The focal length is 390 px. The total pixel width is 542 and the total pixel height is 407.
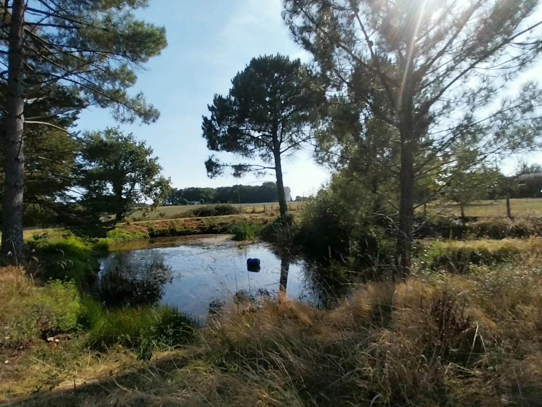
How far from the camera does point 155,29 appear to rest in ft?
28.2

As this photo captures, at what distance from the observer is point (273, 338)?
3516 millimetres

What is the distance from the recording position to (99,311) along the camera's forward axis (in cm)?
703

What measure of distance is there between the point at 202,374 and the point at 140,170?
23946 millimetres

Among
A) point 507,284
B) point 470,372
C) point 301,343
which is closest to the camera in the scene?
point 470,372

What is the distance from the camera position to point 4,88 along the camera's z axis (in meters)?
9.49

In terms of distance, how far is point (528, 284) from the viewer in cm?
416

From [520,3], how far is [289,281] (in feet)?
24.7

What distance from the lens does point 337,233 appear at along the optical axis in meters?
15.0

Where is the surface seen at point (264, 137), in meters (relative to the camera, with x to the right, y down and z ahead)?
(-0.39, -3.94, 23.34)

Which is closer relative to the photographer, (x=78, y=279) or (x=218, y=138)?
(x=78, y=279)

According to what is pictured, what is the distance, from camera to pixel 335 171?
6570 mm

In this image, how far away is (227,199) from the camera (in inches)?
1768

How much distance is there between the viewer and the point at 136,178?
22.1m

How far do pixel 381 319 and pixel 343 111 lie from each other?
3.25 m

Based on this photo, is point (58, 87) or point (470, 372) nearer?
point (470, 372)

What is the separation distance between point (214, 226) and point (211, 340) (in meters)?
24.0

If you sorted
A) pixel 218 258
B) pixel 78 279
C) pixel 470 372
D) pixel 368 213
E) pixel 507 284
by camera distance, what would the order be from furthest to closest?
pixel 218 258, pixel 78 279, pixel 368 213, pixel 507 284, pixel 470 372

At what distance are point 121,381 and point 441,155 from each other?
4957 millimetres

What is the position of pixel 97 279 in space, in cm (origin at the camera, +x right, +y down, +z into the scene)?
(-502, 219, 1123)

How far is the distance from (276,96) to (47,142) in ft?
45.6

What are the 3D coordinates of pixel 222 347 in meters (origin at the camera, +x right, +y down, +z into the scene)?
(-0.46, 1.38, 3.72)

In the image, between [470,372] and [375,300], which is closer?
[470,372]
